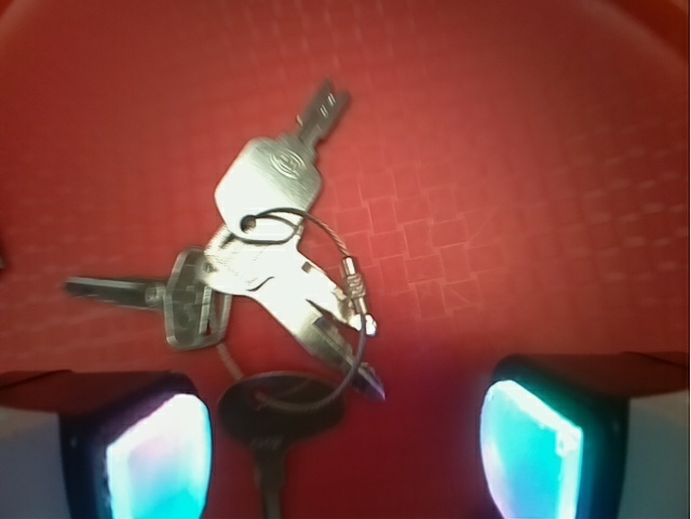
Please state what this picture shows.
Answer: The picture shows a bunch of metal keys on a wire ring, resting on a red textured surface between two gripper fingers.
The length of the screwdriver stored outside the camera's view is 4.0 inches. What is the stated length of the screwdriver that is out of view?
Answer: It is 4.0 inches.
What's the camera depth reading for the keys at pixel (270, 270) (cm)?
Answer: Its depth is about 10.1 centimetres.
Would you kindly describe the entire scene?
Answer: Several metal keys, joined by a thin wire loop, lie on a red surface with a woven-looking texture. Two dark gripper fingers with brightly glowing, bluish-white pads are visible at the lower left and lower right. The image is slightly blurred, and the light reflects strongly off some of the keys.
